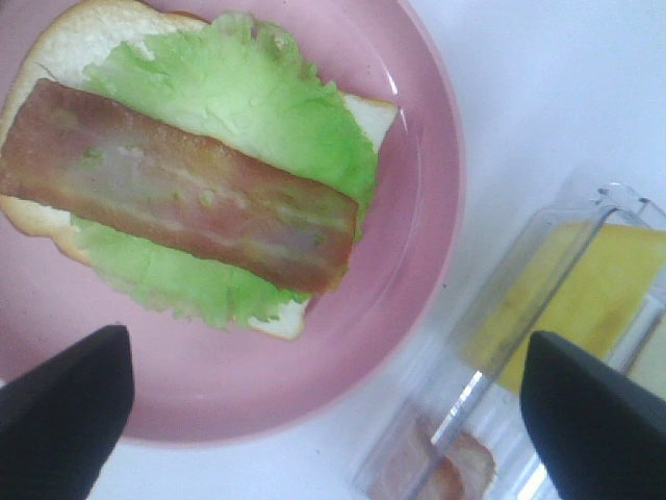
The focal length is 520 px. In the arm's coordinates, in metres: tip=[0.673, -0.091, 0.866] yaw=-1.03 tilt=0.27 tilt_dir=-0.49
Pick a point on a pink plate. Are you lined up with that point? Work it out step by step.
Pink plate: at (211, 384)
Going straight down, the gripper lands at: (276, 259)
Offset right in the picture: about -0.027 m
Offset up in the picture: about -0.062 m
Picture right, in the arm's axes = (cos(yaw), sin(yaw)) = (cos(-1.03), sin(-1.03)) = (0.515, -0.857)
Picture up, in the arm's axes = (-sin(yaw), cos(yaw)) = (0.857, 0.515)
Move = offset right * picture right + offset up * picture up = -0.027 * (0.515, -0.857) + (-0.062) * (0.857, 0.515) = (-0.067, -0.009) m
New position = tip + move = (0.673, -0.091) + (-0.067, -0.009) = (0.606, -0.100) m
Distance to move = sqrt((-0.067)^2 + (-0.009)^2) = 0.068 m
Lined up (within 0.02 m)? 0.068 >= 0.02, so no
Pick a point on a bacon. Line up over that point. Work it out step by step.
Bacon: at (81, 155)
Going straight down, the gripper lands at: (276, 259)
Offset right in the picture: about -0.066 m
Offset up in the picture: about 0.041 m
Picture right, in the arm's axes = (cos(yaw), sin(yaw)) = (cos(-1.03), sin(-1.03)) = (0.515, -0.857)
Picture up, in the arm's axes = (-sin(yaw), cos(yaw)) = (0.857, 0.515)
Move = offset right * picture right + offset up * picture up = -0.066 * (0.515, -0.857) + 0.041 * (0.857, 0.515) = (0.001, 0.078) m
New position = tip + move = (0.673, -0.091) + (0.001, 0.078) = (0.674, -0.013) m
Distance to move = sqrt(0.001^2 + 0.078^2) = 0.078 m
Lined up before moving (within 0.02 m)? 0.078 >= 0.02, so no
